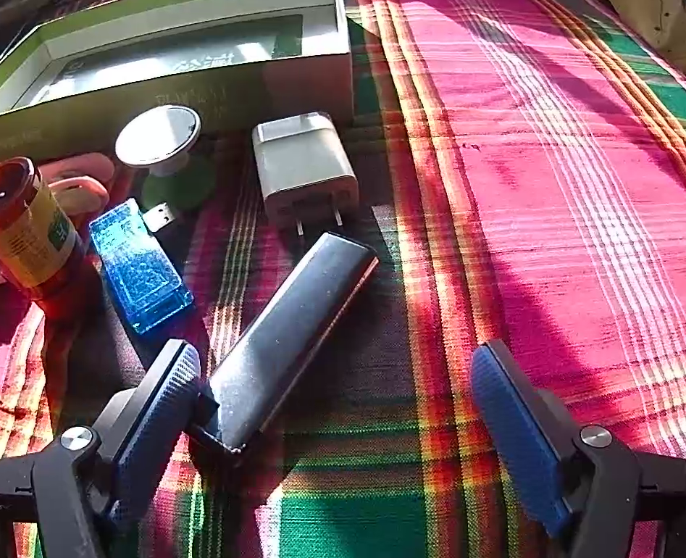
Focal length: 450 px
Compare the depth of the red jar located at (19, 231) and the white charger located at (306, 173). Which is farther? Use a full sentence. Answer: Ranking the red jar located at (19, 231) and the white charger located at (306, 173) by depth, the farther comes out as the white charger.
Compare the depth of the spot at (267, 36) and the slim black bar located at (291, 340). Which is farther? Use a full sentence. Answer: Ranking the spot at (267, 36) and the slim black bar located at (291, 340) by depth, the farther comes out as the spot at (267, 36).
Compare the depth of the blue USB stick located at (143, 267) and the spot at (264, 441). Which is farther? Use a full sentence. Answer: Ranking the blue USB stick located at (143, 267) and the spot at (264, 441) by depth, the farther comes out as the blue USB stick located at (143, 267).
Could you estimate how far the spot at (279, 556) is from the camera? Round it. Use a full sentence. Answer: The distance between the lens and the spot at (279, 556) is 10 centimeters.
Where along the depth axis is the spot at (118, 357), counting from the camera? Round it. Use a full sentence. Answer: The distance from the camera to the spot at (118, 357) is 13 centimeters.
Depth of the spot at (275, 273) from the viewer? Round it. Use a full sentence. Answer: The range from the camera to the spot at (275, 273) is 15 centimeters.
